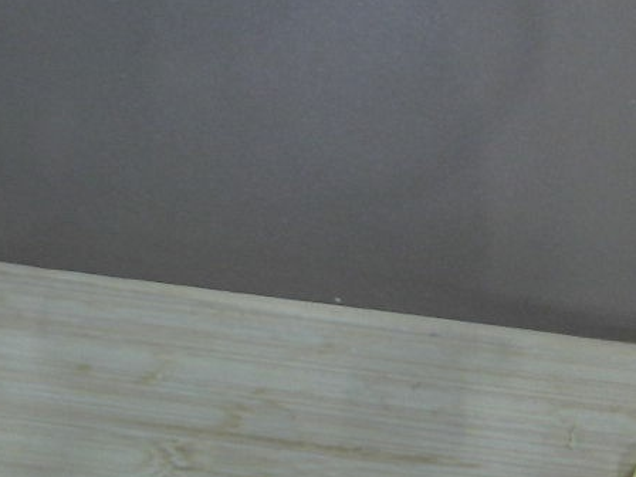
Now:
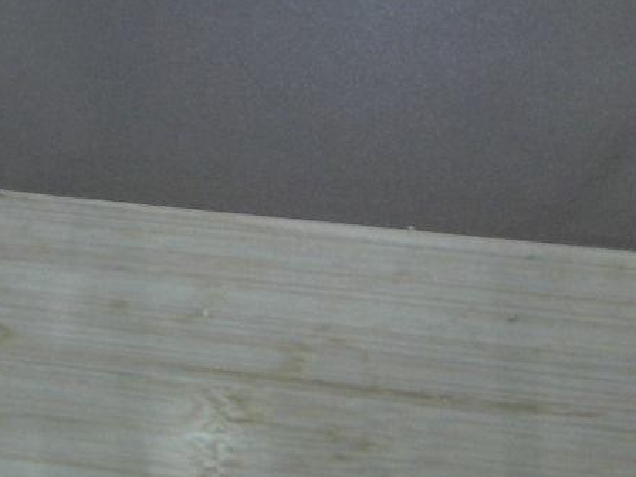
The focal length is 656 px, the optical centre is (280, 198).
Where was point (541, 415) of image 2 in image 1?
[434, 466]
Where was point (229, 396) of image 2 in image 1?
[176, 448]
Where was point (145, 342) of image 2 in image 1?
[105, 401]
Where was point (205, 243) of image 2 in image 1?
[160, 315]
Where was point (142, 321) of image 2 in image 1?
[103, 382]
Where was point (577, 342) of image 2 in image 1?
[466, 406]
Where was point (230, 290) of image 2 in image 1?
[181, 357]
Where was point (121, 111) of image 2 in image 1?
[88, 188]
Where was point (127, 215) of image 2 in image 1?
[92, 288]
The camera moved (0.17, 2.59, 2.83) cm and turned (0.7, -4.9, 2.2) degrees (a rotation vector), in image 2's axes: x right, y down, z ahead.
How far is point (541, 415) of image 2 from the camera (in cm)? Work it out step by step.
In image 1: (434, 466)
Lens distortion: small
With the camera's turn undone = (434, 466) rotated by (-0.7, 4.9, -2.2) degrees = (506, 475)
Parallax in y = 475 - 415 = 60 px
Pixels from centre = 475 - 198 = 277 px
Depth = (focal length × move down - pixels from centre × move ahead) / parallax = (656 × 2.59 - 277 × 2.83) / 60 = (1699.04 - 783.91) / 60 = 915.13 / 60 = 15.3 cm
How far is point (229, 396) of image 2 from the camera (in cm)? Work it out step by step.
In image 1: (176, 448)
Lens distortion: small
With the camera's turn undone = (176, 448) rotated by (-0.7, 4.9, -2.2) degrees = (242, 458)
Parallax in y = 458 - 396 = 62 px
Pixels from centre = 458 - 198 = 260 px
Depth = (focal length × move down - pixels from centre × move ahead) / parallax = (656 × 2.59 - 260 × 2.83) / 62 = (1699.04 - 735.8) / 62 = 963.24 / 62 = 15.5 cm
